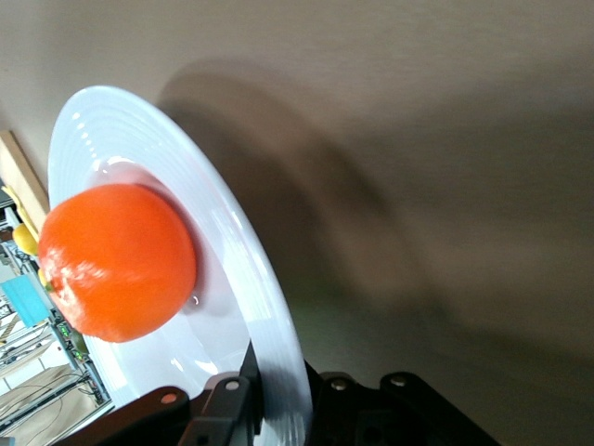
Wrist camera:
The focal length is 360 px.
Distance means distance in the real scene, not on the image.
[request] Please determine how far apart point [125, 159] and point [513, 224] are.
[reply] 14.0 cm
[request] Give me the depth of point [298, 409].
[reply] 10.8 cm
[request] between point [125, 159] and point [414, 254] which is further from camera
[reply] point [125, 159]
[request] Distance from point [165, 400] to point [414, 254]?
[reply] 8.8 cm
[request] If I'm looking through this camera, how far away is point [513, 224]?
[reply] 8.8 cm
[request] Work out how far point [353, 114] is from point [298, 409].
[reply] 9.0 cm
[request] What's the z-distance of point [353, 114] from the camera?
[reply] 10.7 cm
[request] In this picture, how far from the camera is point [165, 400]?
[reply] 10.7 cm
